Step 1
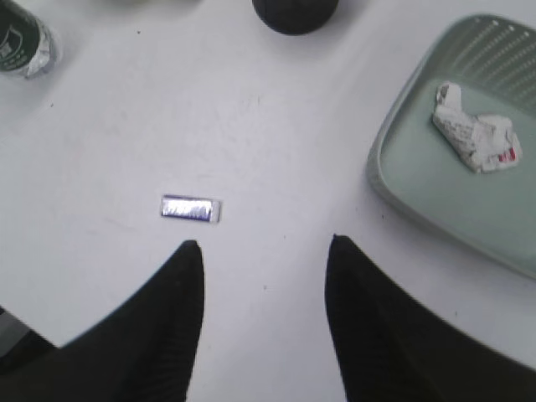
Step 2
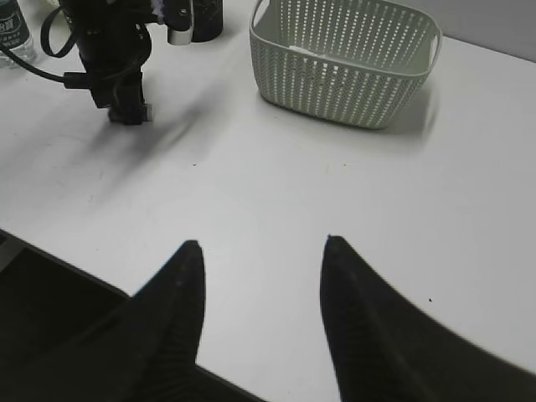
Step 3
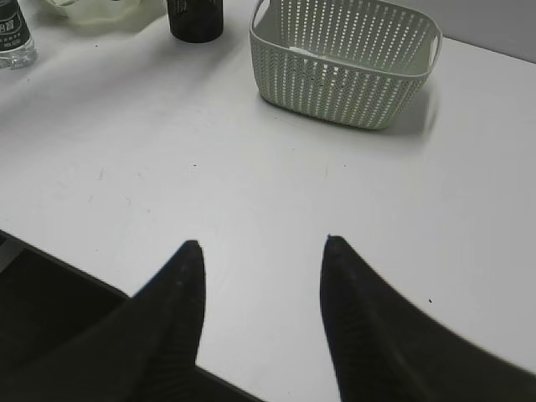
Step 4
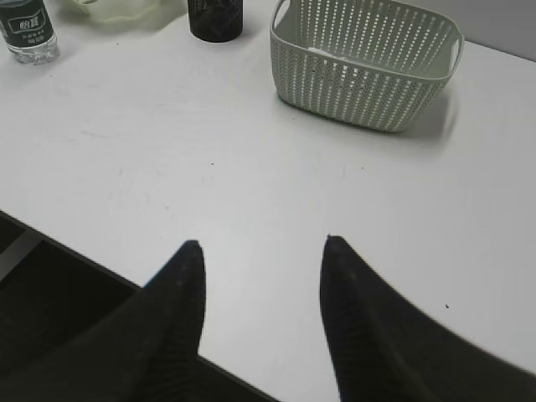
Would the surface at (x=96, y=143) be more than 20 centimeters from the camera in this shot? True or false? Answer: true
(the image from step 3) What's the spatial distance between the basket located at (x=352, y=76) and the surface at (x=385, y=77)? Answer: It comes to 3.3 centimeters.
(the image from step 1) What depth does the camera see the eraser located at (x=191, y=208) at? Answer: 36.3 centimeters or so.
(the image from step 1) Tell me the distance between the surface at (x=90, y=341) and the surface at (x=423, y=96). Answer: Somewhere around 34.8 centimeters.
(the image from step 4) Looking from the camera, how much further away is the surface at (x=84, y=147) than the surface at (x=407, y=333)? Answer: Around 37.5 centimeters, I think.
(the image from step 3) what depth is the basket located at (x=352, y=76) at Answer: The camera is 42.6 centimeters from the basket located at (x=352, y=76).
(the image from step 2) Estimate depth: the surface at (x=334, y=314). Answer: 10.5 centimeters from the camera.
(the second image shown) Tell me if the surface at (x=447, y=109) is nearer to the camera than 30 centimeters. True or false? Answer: false
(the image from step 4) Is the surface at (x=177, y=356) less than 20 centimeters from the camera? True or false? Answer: true
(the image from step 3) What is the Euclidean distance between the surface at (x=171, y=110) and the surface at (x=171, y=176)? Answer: ~10.3 centimeters
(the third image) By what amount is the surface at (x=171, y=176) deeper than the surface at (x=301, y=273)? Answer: Something like 6.0 centimeters.
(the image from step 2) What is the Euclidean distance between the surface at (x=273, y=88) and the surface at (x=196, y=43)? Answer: I get 16.8 centimeters.
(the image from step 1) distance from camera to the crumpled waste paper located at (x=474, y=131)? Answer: 33.5 centimeters or so.
